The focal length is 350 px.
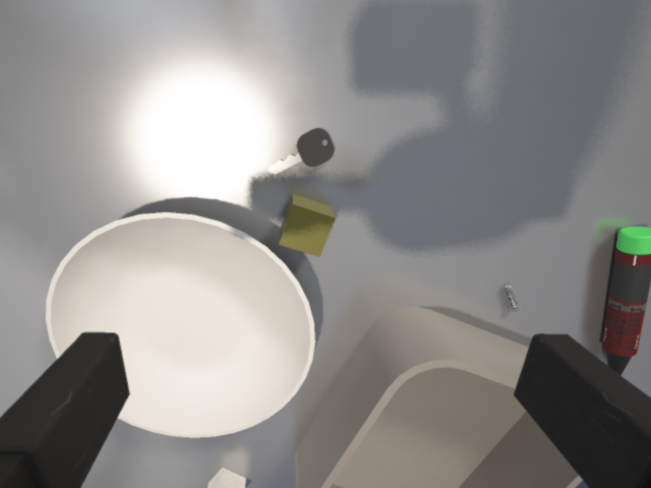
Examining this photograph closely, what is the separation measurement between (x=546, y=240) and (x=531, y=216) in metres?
0.023

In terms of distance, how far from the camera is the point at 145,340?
0.245m

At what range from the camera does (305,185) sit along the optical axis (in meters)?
0.221

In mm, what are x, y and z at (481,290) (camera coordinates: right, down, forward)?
(110, 33, 264)

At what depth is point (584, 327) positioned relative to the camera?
11.22 inches

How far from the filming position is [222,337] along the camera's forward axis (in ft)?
0.824

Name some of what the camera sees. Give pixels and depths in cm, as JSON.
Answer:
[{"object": "bolt", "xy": [512, 299], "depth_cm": 26.3}, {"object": "cube", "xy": [306, 226], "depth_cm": 20.4}, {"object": "bin", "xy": [429, 414], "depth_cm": 30.0}, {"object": "key", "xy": [308, 150], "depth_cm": 21.1}, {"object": "marker", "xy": [629, 294], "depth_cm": 25.7}, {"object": "bowl", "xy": [187, 320], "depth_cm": 24.3}]

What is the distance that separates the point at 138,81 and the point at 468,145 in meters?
0.200

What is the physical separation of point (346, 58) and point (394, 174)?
0.074 m

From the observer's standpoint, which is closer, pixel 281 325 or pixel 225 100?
pixel 225 100

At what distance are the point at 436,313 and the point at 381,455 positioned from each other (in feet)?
0.486

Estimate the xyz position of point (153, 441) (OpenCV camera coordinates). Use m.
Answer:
(-0.153, 0.174, 0.288)

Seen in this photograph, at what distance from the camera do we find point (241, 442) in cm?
29.7

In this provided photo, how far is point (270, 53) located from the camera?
0.192 m

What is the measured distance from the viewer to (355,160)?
0.219m

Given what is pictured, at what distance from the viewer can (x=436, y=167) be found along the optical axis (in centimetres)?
22.7
